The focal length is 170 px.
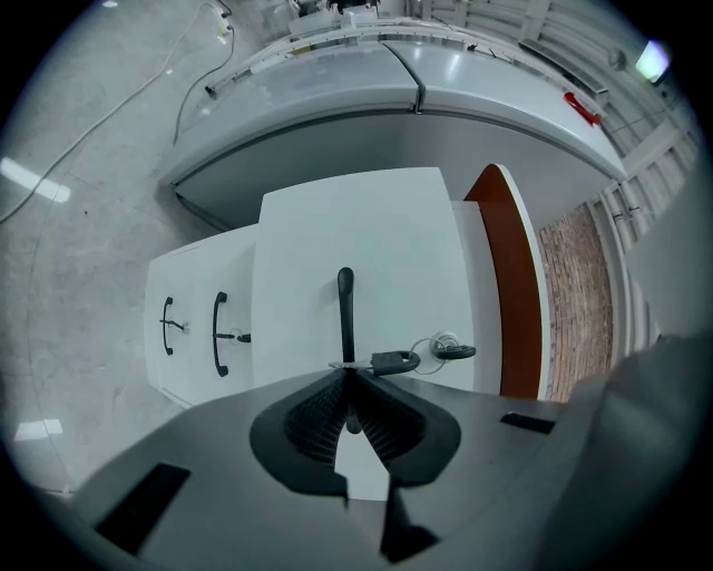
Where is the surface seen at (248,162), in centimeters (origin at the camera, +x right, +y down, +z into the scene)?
(-26.9, -31.0, 33.4)

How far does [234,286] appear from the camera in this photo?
0.728 ft

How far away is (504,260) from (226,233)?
1.370ft

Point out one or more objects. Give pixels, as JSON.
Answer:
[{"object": "white flat-fronted drawer", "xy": [384, 240]}]

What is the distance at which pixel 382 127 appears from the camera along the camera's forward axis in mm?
265

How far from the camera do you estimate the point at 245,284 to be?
0.22 meters

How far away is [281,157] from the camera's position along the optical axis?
337 millimetres

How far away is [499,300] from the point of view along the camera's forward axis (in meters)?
0.18

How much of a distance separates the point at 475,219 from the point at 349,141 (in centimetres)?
30.2

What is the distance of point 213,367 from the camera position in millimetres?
206

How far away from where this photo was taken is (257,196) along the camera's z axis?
18.41 inches

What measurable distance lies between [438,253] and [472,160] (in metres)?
0.40

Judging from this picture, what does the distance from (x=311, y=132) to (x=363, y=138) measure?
11.1 cm

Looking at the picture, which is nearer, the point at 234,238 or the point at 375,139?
the point at 234,238

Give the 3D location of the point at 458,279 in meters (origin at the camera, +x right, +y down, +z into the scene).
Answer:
(0.089, -0.004, 0.131)

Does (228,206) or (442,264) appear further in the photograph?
(228,206)

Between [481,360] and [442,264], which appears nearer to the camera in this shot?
[442,264]

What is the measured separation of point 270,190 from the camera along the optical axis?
44.2 centimetres
